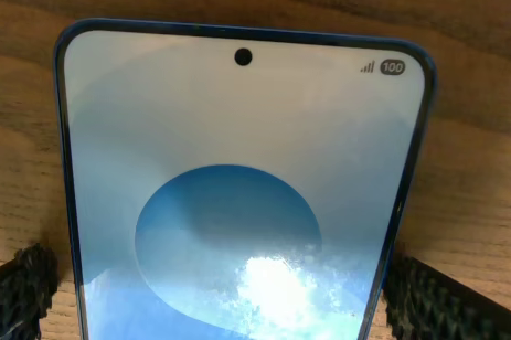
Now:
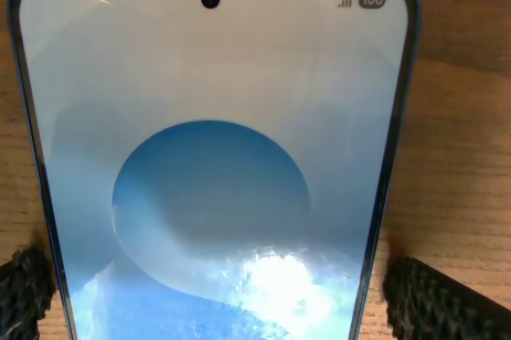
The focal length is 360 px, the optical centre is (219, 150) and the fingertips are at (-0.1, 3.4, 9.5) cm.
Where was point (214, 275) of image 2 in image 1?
[226, 305]
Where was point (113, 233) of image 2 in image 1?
[131, 251]
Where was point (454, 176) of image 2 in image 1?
[457, 224]
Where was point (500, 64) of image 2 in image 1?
[507, 125]
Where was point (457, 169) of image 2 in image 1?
[460, 218]
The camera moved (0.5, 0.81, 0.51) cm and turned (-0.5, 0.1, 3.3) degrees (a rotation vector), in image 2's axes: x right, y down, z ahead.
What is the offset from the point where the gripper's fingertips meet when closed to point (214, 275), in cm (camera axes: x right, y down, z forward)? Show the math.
Same point in image 1: (226, 305)
Lens distortion: small
Corrected for the turn = (226, 305) rotated by (0.5, -0.1, -3.3) degrees = (234, 301)
Shift in y = 301 − 275 = 26 px
Pixels from centre = 301 − 150 = 151 px
Depth = (focal length × move down − pixels from centre × move ahead) ÷ shift = (360 × 0.81 − 151 × 0.51) ÷ 26 = (291.6 − 77.01) ÷ 26 = 214.59 ÷ 26 = 8.3 cm
Right of the camera = (x − centre x) × depth ÷ focal length = (214 − 219) × 8.3 ÷ 360 = -0.1 cm
Down from the camera = (y − centre y) × depth ÷ focal length = (275 − 150) × 8.3 ÷ 360 = 2.9 cm
Offset = (right, down, depth) − fingertips = (-0.1, 2.9, 8.3) − (-0.1, 3.4, 9.5) = (0.0, -0.5, -1.2) cm
Between the fingers? yes
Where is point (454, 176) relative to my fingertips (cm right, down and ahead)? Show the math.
Same point in image 1: (457, 224)
Lens distortion: small
Corrected for the turn = (457, 224) rotated by (0.5, -0.1, -3.3) degrees = (459, 207)
Shift in y = 207 − 176 = 31 px
Pixels from centre = 207 − 150 = 57 px
Depth = (focal length × move down − pixels from centre × move ahead) ÷ shift = (360 × 0.81 − 57 × 0.51) ÷ 31 = (291.6 − 29.07) ÷ 31 = 262.53 ÷ 31 = 8.5 cm
Right of the camera = (x − centre x) × depth ÷ focal length = (454 − 219) × 8.5 ÷ 360 = 5.5 cm
Down from the camera = (y − centre y) × depth ÷ focal length = (176 − 150) × 8.5 ÷ 360 = 0.6 cm
Offset = (right, down, depth) − fingertips = (5.5, 0.6, 8.5) − (-0.1, 3.4, 9.5) = (5.6, -2.8, -1.0) cm
Between the fingers? no
